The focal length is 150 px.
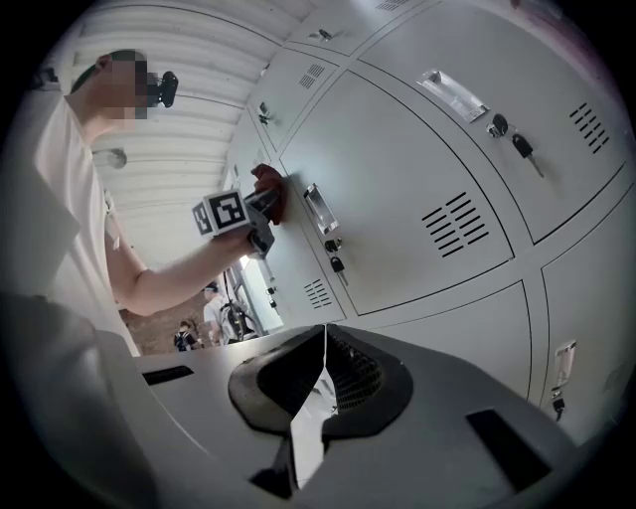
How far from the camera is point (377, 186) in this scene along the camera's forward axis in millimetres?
209

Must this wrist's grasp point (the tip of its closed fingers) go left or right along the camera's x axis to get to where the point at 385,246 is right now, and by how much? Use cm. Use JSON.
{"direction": "right", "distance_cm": 10.3}

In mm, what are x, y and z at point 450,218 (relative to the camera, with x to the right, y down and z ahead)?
(160, -42, 151)

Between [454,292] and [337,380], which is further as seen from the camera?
[454,292]

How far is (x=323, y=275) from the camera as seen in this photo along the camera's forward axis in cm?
31.5

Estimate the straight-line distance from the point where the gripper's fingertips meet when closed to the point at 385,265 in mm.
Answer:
160

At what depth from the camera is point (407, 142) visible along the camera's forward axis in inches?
6.48

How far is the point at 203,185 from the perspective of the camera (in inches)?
63.33

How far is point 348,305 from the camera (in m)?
0.28

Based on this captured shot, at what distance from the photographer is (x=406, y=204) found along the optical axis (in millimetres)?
186

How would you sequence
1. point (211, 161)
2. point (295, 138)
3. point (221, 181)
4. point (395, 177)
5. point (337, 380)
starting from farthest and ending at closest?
1. point (221, 181)
2. point (211, 161)
3. point (295, 138)
4. point (395, 177)
5. point (337, 380)

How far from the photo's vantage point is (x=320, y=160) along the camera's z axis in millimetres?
268

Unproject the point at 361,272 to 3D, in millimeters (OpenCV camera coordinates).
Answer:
(67, 36, 254)

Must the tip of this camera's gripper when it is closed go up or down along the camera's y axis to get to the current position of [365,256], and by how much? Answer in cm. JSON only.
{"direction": "up", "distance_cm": 4.5}

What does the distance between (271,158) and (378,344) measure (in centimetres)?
46.7

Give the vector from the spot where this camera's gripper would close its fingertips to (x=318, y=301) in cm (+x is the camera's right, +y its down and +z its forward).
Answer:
(-0.2, 6.4, 23.5)

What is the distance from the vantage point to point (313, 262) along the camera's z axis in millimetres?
328

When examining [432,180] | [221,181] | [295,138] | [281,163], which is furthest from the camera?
[221,181]

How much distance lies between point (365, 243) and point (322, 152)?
0.635ft

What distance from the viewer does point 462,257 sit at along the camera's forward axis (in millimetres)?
148

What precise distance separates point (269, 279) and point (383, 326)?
368 mm

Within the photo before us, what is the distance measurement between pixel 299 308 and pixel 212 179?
7.122 ft

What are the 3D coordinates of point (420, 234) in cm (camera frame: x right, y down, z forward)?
(13.3, -2.4, 18.1)

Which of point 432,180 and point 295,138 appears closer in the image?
point 432,180

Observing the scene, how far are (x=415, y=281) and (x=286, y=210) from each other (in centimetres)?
31.5

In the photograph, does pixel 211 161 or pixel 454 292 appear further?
pixel 211 161

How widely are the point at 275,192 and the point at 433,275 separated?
33.2 centimetres
